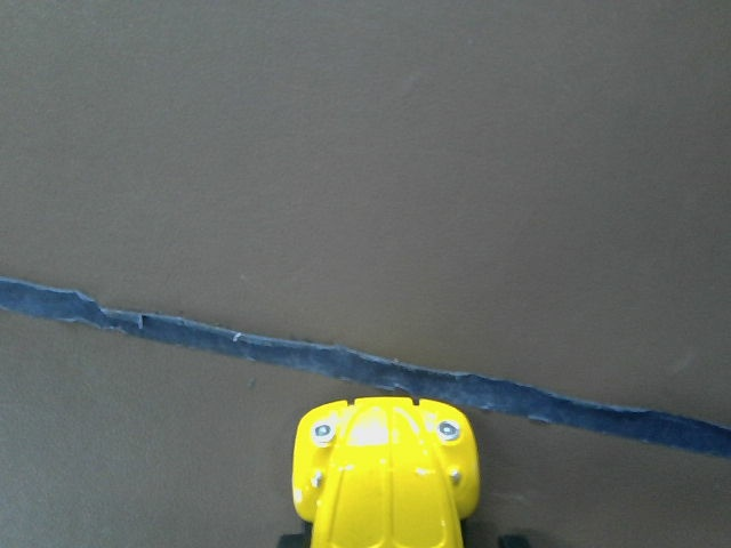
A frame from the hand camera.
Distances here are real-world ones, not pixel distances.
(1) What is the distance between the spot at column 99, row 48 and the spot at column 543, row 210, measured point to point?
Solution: It comes to 4.9 inches.
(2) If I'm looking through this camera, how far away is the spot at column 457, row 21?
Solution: The camera is 5.3 inches from the spot at column 457, row 21.
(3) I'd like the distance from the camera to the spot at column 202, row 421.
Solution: That's 5.9 inches.
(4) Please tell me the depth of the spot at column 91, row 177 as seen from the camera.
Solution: Estimated at 5.5 inches.
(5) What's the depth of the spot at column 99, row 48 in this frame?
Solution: The camera is 5.3 inches from the spot at column 99, row 48.
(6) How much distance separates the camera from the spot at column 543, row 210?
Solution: I'd estimate 5.6 inches.
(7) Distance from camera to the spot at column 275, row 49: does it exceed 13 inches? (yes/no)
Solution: no
